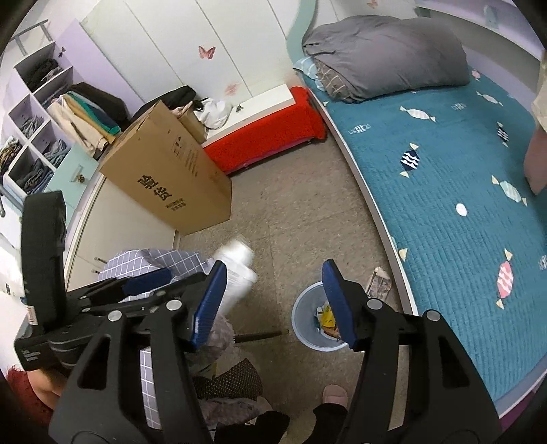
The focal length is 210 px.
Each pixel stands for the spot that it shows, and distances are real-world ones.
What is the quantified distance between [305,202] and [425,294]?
2.912 ft

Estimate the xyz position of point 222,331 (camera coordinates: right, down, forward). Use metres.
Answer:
(-0.127, 0.289, 0.433)

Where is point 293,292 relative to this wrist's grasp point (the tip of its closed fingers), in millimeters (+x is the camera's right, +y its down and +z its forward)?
(84, 357, 830)

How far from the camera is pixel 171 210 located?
4.106 ft

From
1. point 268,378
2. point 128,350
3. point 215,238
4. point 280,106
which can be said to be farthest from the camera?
point 215,238

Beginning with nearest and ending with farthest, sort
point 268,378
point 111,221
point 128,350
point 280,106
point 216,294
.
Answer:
point 128,350
point 216,294
point 268,378
point 111,221
point 280,106

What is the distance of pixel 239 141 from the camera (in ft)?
4.325

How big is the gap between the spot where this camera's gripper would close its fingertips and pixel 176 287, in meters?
0.075

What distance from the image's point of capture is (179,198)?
118.2 centimetres

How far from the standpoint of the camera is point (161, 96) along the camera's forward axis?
47.31 inches

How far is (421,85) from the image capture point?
2.300ft

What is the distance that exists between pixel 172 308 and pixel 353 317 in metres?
0.073

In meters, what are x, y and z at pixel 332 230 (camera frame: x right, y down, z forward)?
(0.290, 0.102, 1.050)

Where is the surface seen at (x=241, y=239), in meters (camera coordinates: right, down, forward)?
(-0.207, 0.178, 1.258)

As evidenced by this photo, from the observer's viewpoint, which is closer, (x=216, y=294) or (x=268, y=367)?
(x=216, y=294)

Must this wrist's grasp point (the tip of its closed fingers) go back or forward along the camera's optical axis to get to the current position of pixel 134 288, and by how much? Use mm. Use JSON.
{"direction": "forward", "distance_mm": 33}

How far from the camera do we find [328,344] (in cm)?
65.7

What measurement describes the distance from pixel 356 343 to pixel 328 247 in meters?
0.986

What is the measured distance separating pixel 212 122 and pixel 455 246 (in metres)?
1.453

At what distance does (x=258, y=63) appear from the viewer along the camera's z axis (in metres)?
1.207

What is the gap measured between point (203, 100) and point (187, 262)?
1.180 meters

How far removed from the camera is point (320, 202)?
3.841 feet

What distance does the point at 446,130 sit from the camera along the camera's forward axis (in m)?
0.574

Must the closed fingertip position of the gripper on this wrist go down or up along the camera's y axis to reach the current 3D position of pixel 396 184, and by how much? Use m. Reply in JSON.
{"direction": "up", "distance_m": 0.115}

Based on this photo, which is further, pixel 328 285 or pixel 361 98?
pixel 361 98

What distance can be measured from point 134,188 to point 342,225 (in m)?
1.198

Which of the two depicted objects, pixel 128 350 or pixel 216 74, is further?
pixel 216 74
